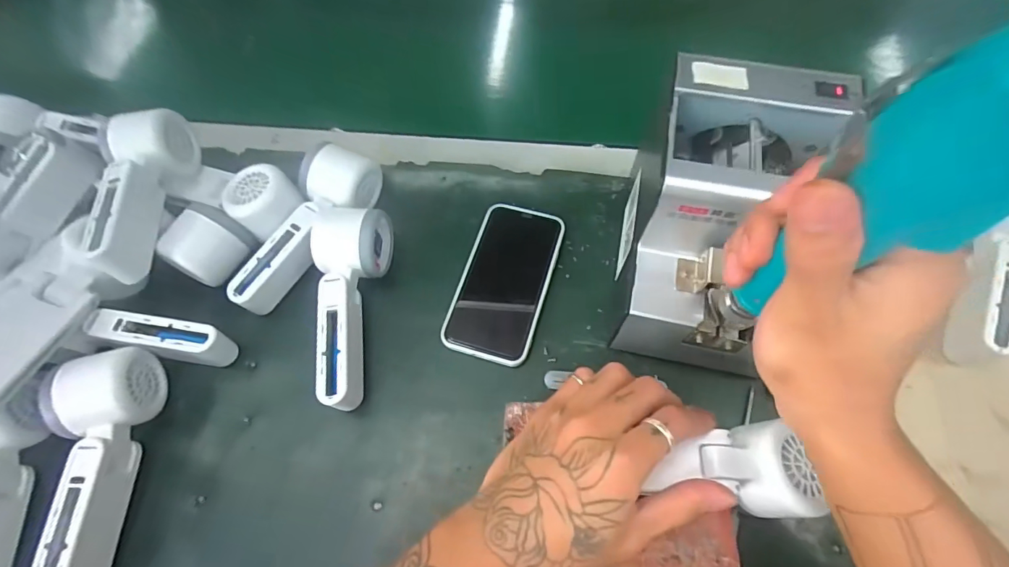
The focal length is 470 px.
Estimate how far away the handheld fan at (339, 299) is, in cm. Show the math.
Opposite edges: (351, 207), (351, 410)
Physical size parallel to the image plane ≈ 16.2 cm
Size in the image = 410 - 207 = 203 px
Depth = focal length × physical size / size in the image = 470 × 16.2 / 203 = 37.5 cm
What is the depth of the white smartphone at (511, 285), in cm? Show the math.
Opposite edges: (525, 208), (480, 358)
Physical size parallel to the image plane ≈ 13.6 cm
Size in the image = √((525 - 480)² + (358 - 208)²) = 157 px
Depth = focal length × physical size / size in the image = 470 × 13.6 / 157 = 40.7 cm
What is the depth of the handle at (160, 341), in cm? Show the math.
Opposite edges: (85, 323), (239, 351)
Physical size parallel to the image plane ≈ 12.4 cm
Size in the image = √((239 - 85)² + (351 - 323)²) = 157 px
Depth = focal length × physical size / size in the image = 470 × 12.4 / 157 = 37.1 cm
